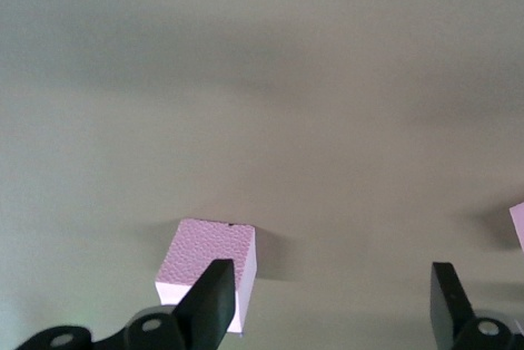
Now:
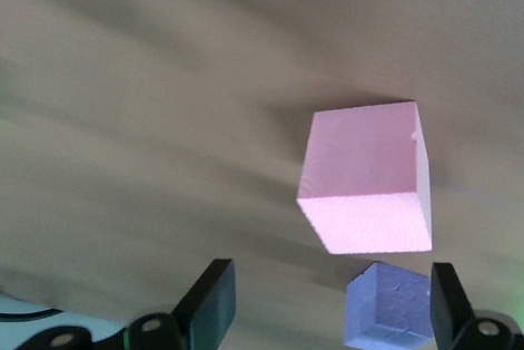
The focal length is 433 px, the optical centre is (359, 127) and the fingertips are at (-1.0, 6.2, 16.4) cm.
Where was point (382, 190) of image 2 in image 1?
out of view
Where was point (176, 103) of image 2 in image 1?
[407, 234]
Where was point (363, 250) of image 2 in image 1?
out of view
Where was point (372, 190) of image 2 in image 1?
out of view
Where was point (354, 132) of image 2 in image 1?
out of view
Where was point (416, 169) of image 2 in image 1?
out of view
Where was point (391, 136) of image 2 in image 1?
out of view
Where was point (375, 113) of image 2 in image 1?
out of view
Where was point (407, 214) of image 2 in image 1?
out of view
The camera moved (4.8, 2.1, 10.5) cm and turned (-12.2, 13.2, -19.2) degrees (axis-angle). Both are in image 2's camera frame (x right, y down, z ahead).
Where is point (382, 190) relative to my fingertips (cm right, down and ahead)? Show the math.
Same point in image 1: out of view, so can't triangulate
Depth by eye ≈ 20.5 cm
Right of the camera = (x − centre x) × depth ÷ focal length = (382 − 359) × 20.5 ÷ 433 = 1.1 cm
Down from the camera = (y − centre y) × depth ÷ focal length = (190 − 127) × 20.5 ÷ 433 = 3.0 cm
From the fingertips = (right, down, depth) − fingertips = (1.1, 3.0, 20.5) − (-1.0, 6.2, 16.4) = (2.1, -3.2, 4.1) cm
If I closed now, would that point be between the fingertips? no
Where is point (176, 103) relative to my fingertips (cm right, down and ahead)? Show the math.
Same point in image 1: (407, 234)
Lens distortion: small
Without the rotation = (407, 234) rotated by (12.2, -13.2, 19.2) degrees = (286, 135)
Disparity in x = 286 − 176 = 110 px
Pixels from centre = 286 − 359 = -73 px
Depth = (focal length × move right − pixels from centre × move ahead) ÷ disparity = (433 × 4.8 − (-73) × 10.5) ÷ 110 = (2078.4 − (-766.5)) ÷ 110 = 2844.9 ÷ 110 = 25.9 cm
Right of the camera = (x − centre x) × depth ÷ focal length = (176 − 359) × 25.9 ÷ 433 = -10.9 cm
Down from the camera = (y − centre y) × depth ÷ focal length = (103 − 127) × 25.9 ÷ 433 = -1.4 cm
From the fingertips = (right, down, depth) − fingertips = (-10.9, -1.4, 25.9) − (-1.0, 6.2, 16.4) = (-9.9, -7.6, 9.5) cm
If I closed now, would that point be between the fingertips? no
